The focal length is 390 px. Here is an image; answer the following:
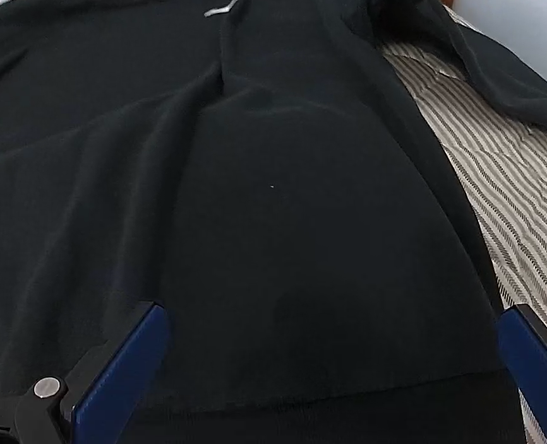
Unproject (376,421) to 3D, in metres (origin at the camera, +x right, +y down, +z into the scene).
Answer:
(0.044, 0.093, 0.158)

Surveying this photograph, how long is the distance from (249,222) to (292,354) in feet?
0.257

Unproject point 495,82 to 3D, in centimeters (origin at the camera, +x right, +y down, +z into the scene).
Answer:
(20.5, -13.1, 30.5)

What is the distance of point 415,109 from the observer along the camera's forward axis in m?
0.271

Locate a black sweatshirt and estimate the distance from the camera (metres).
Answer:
[213,175], 0.239 metres

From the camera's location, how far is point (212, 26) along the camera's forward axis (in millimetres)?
379

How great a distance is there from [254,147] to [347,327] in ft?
0.431

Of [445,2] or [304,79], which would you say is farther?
[445,2]

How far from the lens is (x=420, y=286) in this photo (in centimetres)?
19.0

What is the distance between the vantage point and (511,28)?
47.3cm

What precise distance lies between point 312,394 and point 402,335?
5.2 cm

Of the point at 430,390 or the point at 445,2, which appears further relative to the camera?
the point at 445,2

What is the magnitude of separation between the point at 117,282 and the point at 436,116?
26.9 centimetres

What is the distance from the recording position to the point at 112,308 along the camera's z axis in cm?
18.1

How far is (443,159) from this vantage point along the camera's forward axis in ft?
0.793

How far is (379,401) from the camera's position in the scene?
0.533ft

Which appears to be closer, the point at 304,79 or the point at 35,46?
the point at 304,79

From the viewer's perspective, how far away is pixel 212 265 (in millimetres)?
203
